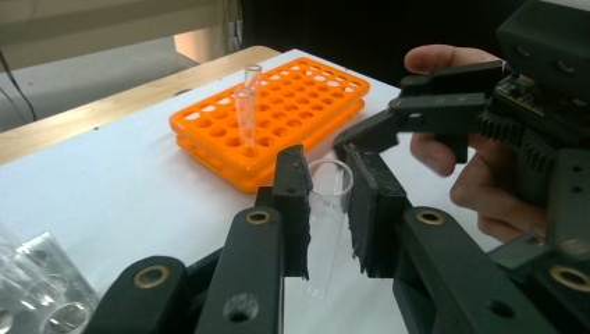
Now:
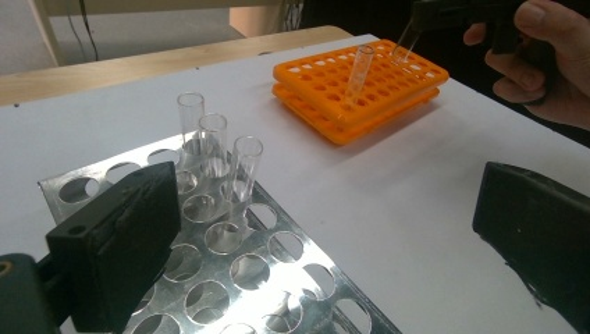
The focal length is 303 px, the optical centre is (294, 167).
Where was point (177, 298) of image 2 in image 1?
out of view
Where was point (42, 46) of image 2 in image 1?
out of view
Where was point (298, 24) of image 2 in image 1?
[241, 40]
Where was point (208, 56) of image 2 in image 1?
[116, 108]
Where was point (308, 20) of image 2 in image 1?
[250, 34]
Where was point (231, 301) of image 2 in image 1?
out of view
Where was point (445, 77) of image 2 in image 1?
[367, 87]
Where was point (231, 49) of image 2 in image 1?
[144, 94]
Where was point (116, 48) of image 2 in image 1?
[58, 96]
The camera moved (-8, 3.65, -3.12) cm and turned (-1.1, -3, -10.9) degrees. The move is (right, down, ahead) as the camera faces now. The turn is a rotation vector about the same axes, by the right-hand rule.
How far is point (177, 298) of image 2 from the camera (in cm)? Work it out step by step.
In image 1: out of view, so can't triangulate
Depth ≈ 13.1 cm
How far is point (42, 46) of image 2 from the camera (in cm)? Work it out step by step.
In image 1: out of view, so can't triangulate
Depth ≈ 164.1 cm
